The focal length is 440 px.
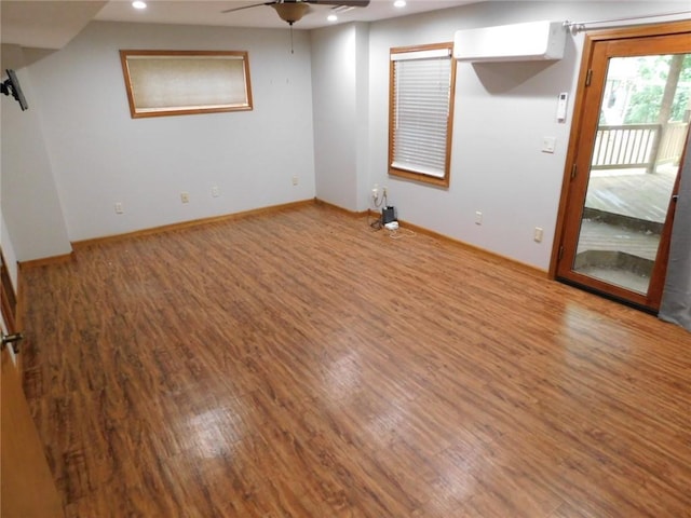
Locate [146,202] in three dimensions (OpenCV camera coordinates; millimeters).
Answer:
(-2407, -685, 5281)

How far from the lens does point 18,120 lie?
407 centimetres

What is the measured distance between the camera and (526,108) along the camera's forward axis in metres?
3.81

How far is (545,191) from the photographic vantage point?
383 centimetres

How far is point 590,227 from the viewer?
12.0 ft

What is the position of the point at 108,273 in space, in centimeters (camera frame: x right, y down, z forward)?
(-233, 14, 430)

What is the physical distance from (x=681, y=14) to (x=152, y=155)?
5.03 m

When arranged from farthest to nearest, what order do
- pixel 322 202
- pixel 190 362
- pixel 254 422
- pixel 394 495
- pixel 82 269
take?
pixel 322 202
pixel 82 269
pixel 190 362
pixel 254 422
pixel 394 495

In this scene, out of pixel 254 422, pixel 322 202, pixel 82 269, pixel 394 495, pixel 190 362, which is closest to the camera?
pixel 394 495

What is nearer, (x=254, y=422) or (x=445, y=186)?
(x=254, y=422)

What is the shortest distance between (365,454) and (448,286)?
6.82ft

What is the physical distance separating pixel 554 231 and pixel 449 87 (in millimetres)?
1803

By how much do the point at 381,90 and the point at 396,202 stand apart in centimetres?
136

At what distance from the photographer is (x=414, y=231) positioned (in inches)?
210

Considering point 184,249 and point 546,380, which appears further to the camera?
point 184,249

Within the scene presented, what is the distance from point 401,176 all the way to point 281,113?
1.93 m

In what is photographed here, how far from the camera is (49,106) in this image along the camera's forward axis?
4.49m

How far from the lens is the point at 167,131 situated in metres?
5.18

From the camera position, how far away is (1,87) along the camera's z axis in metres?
2.79

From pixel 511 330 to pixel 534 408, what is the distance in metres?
0.84

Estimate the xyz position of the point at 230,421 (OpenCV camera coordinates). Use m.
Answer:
(-0.62, 0.88, 2.36)

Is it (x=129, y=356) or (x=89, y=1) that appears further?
(x=129, y=356)

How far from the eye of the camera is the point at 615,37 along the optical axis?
310 centimetres
